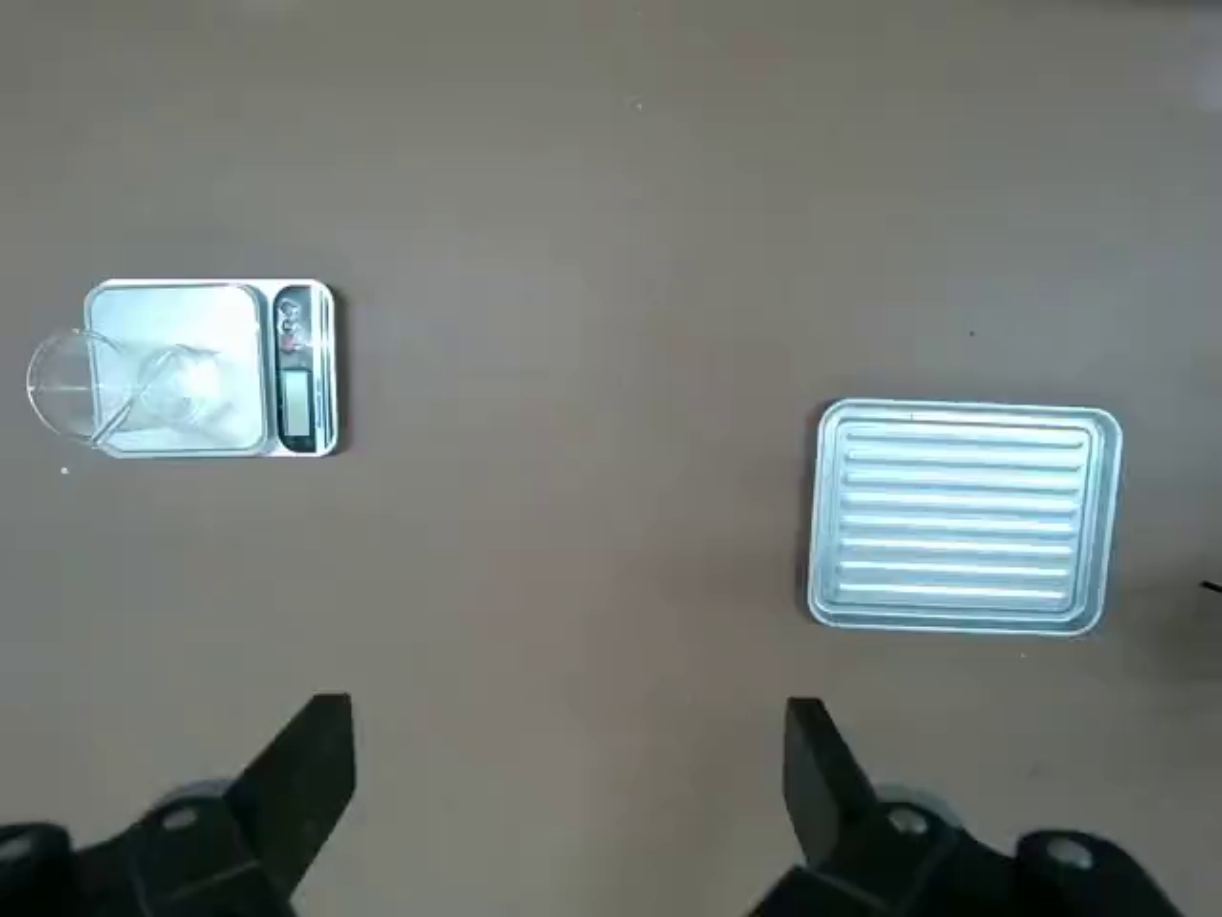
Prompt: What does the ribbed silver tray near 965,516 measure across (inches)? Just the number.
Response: 10.2

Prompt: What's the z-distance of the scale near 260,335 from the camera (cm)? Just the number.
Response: 61.7

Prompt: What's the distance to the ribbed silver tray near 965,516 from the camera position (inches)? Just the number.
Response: 25.2

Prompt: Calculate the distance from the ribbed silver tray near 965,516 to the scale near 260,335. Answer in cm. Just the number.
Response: 62.0

